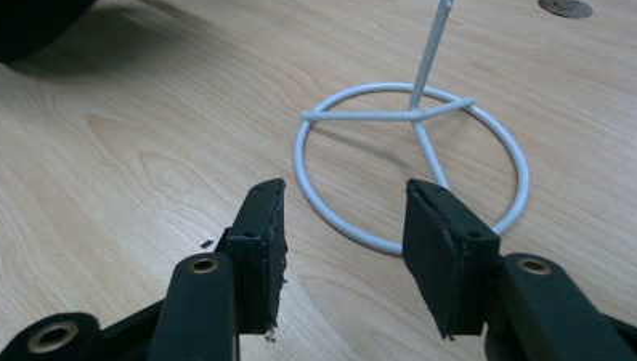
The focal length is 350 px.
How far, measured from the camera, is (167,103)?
239mm

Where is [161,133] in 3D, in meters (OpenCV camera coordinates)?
(-0.100, -0.030, 0.220)

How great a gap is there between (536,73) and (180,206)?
0.273 m

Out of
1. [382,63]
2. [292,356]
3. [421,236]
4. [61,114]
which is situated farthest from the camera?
[382,63]

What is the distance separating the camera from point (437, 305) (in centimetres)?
8.0

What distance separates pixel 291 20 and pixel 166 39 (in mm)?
109

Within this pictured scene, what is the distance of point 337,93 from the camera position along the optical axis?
240mm

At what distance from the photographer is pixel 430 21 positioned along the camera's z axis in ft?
1.041

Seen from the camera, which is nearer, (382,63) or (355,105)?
(355,105)

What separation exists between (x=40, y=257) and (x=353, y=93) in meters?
0.202

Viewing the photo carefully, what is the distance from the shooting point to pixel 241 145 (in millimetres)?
214

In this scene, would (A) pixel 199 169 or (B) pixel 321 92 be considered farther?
(B) pixel 321 92

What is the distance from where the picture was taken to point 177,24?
12.13 inches

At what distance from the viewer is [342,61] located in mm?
274

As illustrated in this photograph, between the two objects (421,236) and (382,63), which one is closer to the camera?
(421,236)

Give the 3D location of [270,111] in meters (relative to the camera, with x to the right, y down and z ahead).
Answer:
(-0.032, -0.046, 0.235)

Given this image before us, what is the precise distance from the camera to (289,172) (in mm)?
201

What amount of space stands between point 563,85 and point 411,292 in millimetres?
212

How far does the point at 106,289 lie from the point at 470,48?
30.4 cm

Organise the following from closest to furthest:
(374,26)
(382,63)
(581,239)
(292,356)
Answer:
(292,356), (581,239), (382,63), (374,26)

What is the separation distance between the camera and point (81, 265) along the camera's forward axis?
0.163 meters

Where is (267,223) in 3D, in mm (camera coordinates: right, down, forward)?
(-11, 10, 78)

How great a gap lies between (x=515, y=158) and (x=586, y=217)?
4.7cm
